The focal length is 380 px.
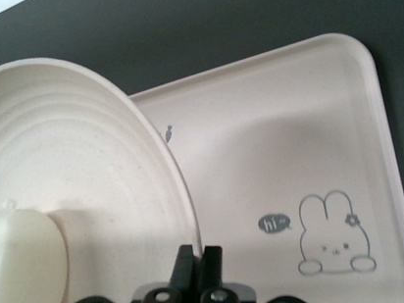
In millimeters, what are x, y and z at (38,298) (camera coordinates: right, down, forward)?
(-75, 67, 178)

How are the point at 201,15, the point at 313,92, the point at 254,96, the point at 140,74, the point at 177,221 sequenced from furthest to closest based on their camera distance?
the point at 140,74, the point at 201,15, the point at 254,96, the point at 313,92, the point at 177,221

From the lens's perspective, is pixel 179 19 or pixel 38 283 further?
pixel 179 19

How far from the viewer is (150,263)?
0.178m

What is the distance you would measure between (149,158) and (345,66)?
0.615ft

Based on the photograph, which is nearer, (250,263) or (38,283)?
(38,283)

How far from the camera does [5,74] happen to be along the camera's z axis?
18.6 cm

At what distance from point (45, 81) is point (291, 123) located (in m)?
0.190

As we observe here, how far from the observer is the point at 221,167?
331 millimetres

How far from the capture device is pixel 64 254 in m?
0.195

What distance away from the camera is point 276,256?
30.6 cm

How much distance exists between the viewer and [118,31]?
0.395 m

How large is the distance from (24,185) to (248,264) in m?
0.189

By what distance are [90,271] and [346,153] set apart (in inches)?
7.74

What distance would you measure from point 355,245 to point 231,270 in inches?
4.10

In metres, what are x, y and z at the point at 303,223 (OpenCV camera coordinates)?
(0.080, 0.056, 0.297)

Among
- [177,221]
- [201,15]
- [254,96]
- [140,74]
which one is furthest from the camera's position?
[140,74]

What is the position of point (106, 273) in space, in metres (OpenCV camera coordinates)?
(-0.046, 0.059, 0.187)

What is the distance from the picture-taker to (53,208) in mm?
201

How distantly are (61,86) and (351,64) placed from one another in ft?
0.691

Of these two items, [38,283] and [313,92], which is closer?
[38,283]

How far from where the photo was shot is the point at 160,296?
0.399 feet

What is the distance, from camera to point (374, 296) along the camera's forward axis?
0.270m
